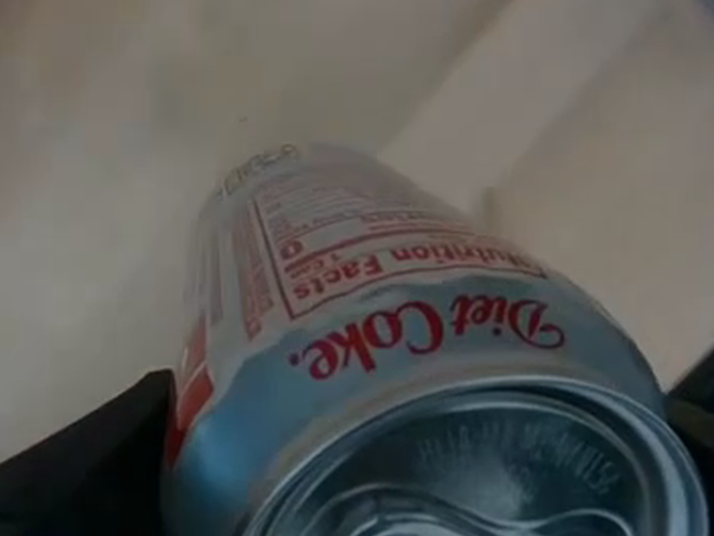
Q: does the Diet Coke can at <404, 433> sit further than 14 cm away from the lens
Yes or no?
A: no
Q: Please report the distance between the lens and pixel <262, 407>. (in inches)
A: The camera is 2.6 in from pixel <262, 407>.
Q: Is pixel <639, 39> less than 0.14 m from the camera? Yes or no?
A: no
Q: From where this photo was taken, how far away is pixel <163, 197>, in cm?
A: I'd say 25.3 cm.
